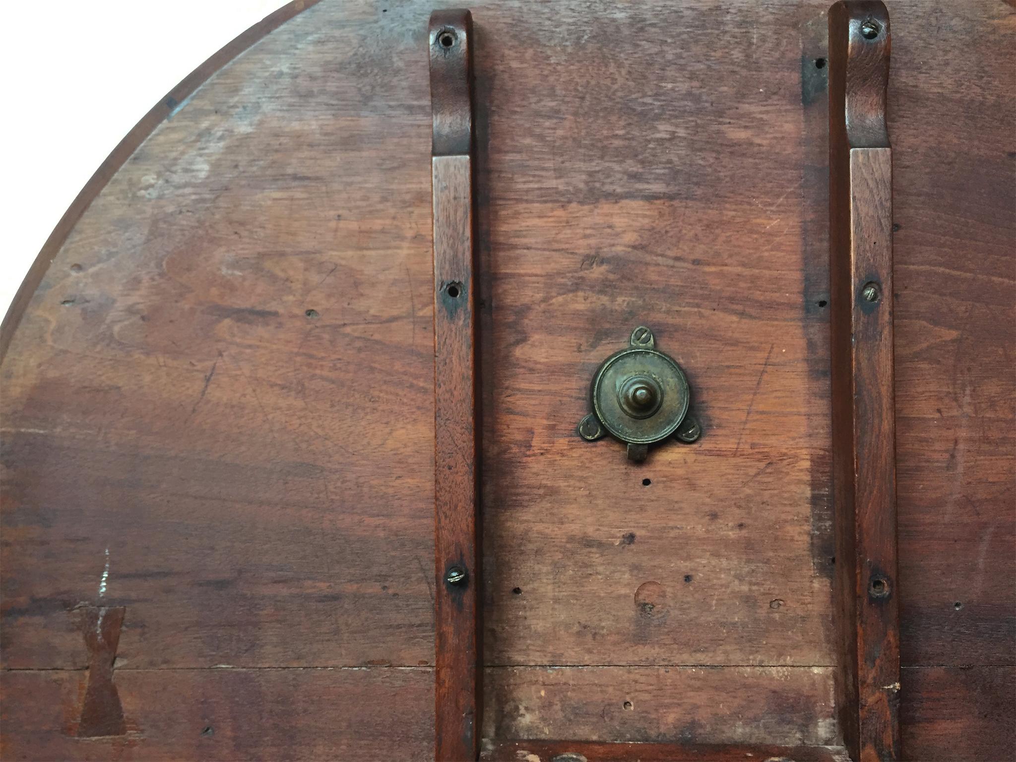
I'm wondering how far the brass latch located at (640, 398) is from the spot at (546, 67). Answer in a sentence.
From the spot at (546, 67) to the brass latch located at (640, 398) it is 18.2cm.
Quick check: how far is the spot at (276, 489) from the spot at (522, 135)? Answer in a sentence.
distance from the spot at (276, 489) to the spot at (522, 135) is roughly 22.7cm
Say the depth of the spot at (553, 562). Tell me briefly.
From the lens, the spot at (553, 562) is about 58.3cm away.
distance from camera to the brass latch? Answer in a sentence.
By my estimate, the brass latch is 56.0cm from the camera.
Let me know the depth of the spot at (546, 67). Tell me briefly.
The spot at (546, 67) appears at a camera distance of 58.9cm.
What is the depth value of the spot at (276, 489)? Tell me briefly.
The depth of the spot at (276, 489) is 58.9cm.
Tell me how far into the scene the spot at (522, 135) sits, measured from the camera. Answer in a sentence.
The distance between the camera and the spot at (522, 135) comes out to 58.9cm.
